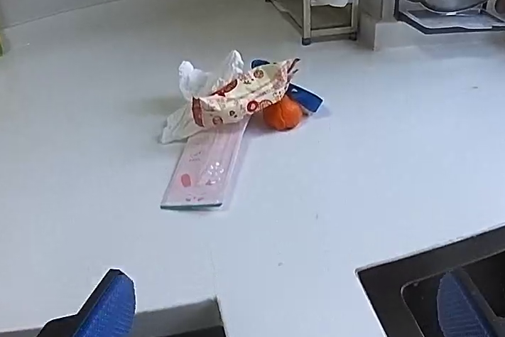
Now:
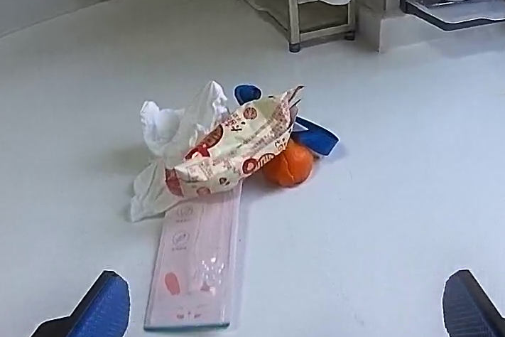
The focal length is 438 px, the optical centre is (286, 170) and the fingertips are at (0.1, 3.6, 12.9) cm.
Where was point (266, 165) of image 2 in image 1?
[265, 109]
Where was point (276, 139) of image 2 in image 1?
[274, 92]
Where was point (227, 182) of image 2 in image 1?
[235, 115]
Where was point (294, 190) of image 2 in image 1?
[285, 133]
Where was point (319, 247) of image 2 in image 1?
[296, 169]
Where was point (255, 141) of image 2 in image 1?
[259, 92]
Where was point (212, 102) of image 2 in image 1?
[231, 64]
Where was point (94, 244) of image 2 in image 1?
[132, 156]
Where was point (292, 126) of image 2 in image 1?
[289, 87]
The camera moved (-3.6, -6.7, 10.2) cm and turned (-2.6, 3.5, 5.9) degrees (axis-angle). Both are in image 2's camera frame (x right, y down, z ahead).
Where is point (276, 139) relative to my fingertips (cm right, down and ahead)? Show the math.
In image 1: (274, 92)
Lens distortion: small
Without the rotation = (274, 92) rotated by (2.6, -3.5, -5.9) degrees = (238, 74)
Parallax in y = 74 − 139 = -65 px
Pixels from centre = 74 − 170 = -96 px
Depth = (focal length × move down − pixels from centre × move ahead) ÷ parallax = (438 × (-6.7) − (-96) × 10.2) ÷ (-65) = (-2934.6 − (-979.2)) ÷ (-65) = -1955.4 ÷ (-65) = 30.1 cm
Right of the camera = (x − centre x) × depth ÷ focal length = (276 − 286) × 30.1 ÷ 438 = -0.7 cm
Down from the camera = (y − centre y) × depth ÷ focal length = (139 − 170) × 30.1 ÷ 438 = -2.1 cm
From the fingertips = (right, down, depth) − fingertips = (-0.7, -2.1, 30.1) − (0.1, 3.6, 12.9) = (-0.8, -5.7, 17.2) cm
If I closed now, would that point be between the fingertips? no
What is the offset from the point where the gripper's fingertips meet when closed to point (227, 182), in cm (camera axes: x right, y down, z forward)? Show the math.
In image 1: (235, 115)
Lens distortion: small
Without the rotation = (235, 115) rotated by (2.6, -3.5, -5.9) degrees = (201, 101)
Parallax in y = 101 − 182 = -81 px
Pixels from centre = 101 − 170 = -69 px
Depth = (focal length × move down − pixels from centre × move ahead) ÷ parallax = (438 × (-6.7) − (-69) × 10.2) ÷ (-81) = (-2934.6 − (-703.8)) ÷ (-81) = -2230.8 ÷ (-81) = 27.5 cm
Right of the camera = (x − centre x) × depth ÷ focal length = (227 − 286) × 27.5 ÷ 438 = -3.7 cm
Down from the camera = (y − centre y) × depth ÷ focal length = (182 − 170) × 27.5 ÷ 438 = 0.8 cm
From the fingertips = (right, down, depth) − fingertips = (-3.7, 0.8, 27.5) − (0.1, 3.6, 12.9) = (-3.8, -2.8, 14.6) cm
If I closed now, would that point be between the fingertips? no
